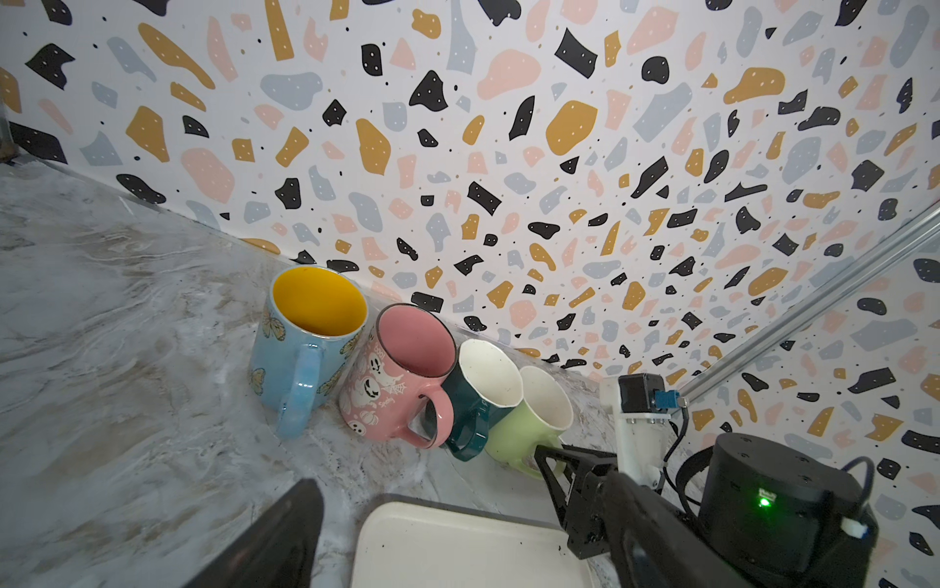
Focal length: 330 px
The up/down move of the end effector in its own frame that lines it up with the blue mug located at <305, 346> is 5.6 centimeters down.
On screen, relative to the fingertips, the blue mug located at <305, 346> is higher.
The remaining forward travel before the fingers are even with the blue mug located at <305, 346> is 16.4 centimeters.
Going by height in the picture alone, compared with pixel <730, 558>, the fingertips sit higher.
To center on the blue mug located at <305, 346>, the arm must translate left.
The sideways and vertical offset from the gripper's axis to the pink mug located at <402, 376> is 5.2 centimeters to the left and 9.3 centimeters down.
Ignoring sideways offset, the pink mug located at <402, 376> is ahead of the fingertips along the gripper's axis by 17.5 centimeters.
